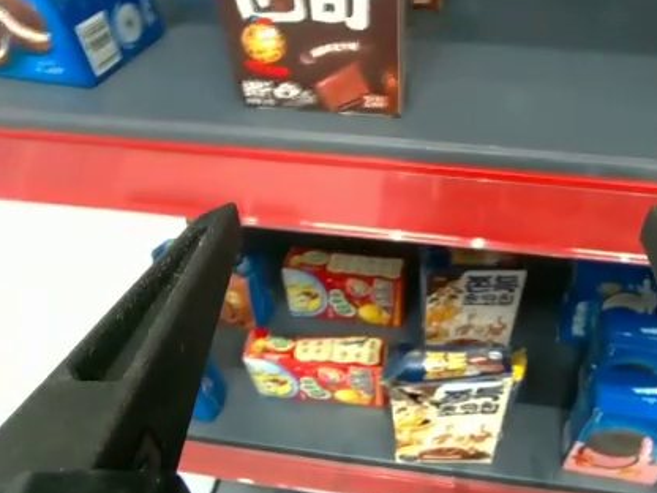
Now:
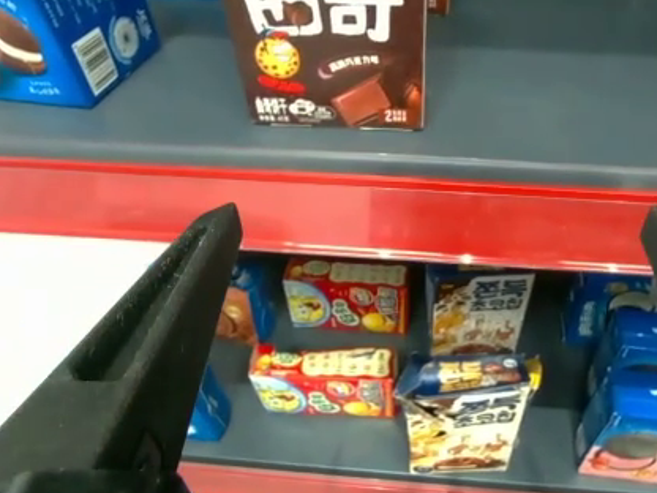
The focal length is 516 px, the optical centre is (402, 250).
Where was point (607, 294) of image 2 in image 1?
[600, 295]
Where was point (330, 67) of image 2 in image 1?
[312, 53]
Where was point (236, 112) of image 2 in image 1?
[225, 95]
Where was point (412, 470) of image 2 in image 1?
[398, 458]
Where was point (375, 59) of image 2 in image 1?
[353, 46]
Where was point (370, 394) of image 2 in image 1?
[360, 381]
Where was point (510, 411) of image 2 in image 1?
[494, 402]
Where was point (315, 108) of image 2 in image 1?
[298, 92]
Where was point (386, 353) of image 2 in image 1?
[377, 341]
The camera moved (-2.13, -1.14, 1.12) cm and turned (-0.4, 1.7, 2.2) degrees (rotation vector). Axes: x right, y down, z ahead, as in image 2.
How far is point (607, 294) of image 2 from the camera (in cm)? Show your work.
Match in image 1: (600, 295)
Lens distortion: small
Without the rotation = (600, 295) rotated by (0.4, -1.7, -2.2) degrees = (584, 284)
Disparity in x = 584 - 607 = -23 px
Pixels from centre = 584 - 402 = 182 px
Depth = (focal length * move right - pixels from centre * move ahead) / disparity = (516 * (-2.13) - 182 * 1.12) / (-23) = (-1099.08 - 203.84) / (-23) = -1302.92 / (-23) = 56.6 cm
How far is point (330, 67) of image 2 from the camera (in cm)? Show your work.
Match in image 1: (312, 53)
Lens distortion: small
Without the rotation = (312, 53) rotated by (0.4, -1.7, -2.2) degrees = (288, 52)
Disparity in x = 288 - 330 = -42 px
Pixels from centre = 288 - 402 = -114 px
Depth = (focal length * move right - pixels from centre * move ahead) / disparity = (516 * (-2.13) - (-114) * 1.12) / (-42) = (-1099.08 - (-127.68)) / (-42) = -971.4 / (-42) = 23.1 cm
